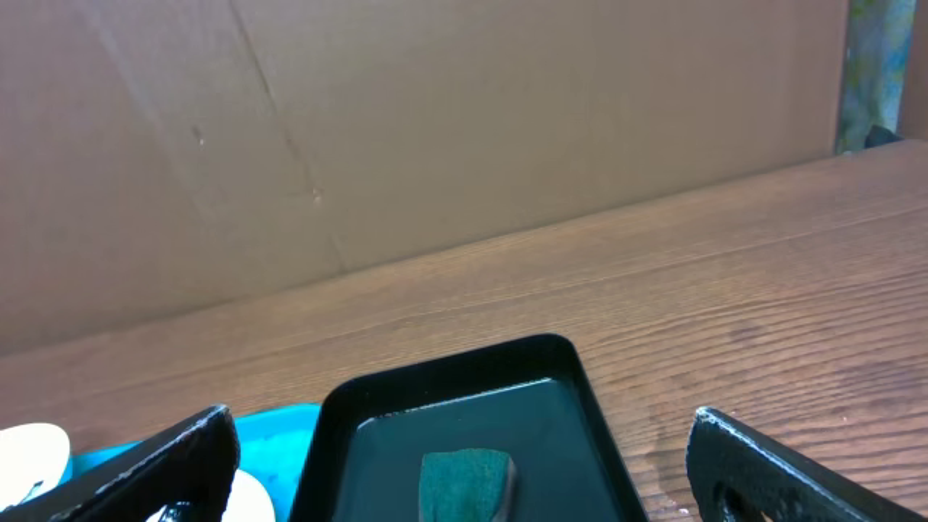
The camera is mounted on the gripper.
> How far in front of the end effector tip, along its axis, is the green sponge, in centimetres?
11.8
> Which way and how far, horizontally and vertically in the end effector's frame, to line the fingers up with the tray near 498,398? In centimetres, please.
right: 2.7, then down: 17.1
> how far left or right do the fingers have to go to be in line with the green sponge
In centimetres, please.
right: 0.5
